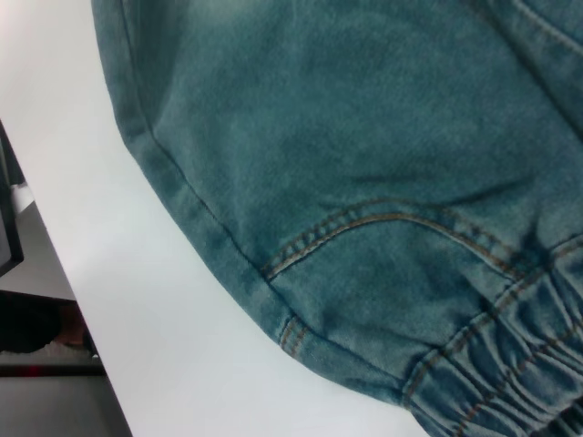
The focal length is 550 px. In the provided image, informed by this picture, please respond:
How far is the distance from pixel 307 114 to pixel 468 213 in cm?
8.7

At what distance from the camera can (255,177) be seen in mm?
270

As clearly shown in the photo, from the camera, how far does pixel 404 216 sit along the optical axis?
24.0 cm

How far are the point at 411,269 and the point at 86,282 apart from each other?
0.618 feet

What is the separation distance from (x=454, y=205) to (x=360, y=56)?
0.079 metres

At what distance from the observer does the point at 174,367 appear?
0.922 feet

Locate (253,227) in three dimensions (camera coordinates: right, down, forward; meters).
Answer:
(-0.021, 0.004, 0.270)

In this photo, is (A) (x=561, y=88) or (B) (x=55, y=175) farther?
(B) (x=55, y=175)

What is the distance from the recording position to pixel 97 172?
33.2 centimetres

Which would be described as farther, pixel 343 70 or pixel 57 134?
pixel 57 134

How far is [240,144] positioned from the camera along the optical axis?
274mm

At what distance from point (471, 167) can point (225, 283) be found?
0.128 m

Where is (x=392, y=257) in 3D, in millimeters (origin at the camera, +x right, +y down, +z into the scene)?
(41, 16, 240)

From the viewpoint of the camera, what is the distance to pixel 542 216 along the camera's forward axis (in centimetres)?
21.7

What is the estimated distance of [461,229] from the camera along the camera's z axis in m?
0.228

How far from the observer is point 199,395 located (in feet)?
0.889

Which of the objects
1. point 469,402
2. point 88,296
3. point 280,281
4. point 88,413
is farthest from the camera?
point 88,413
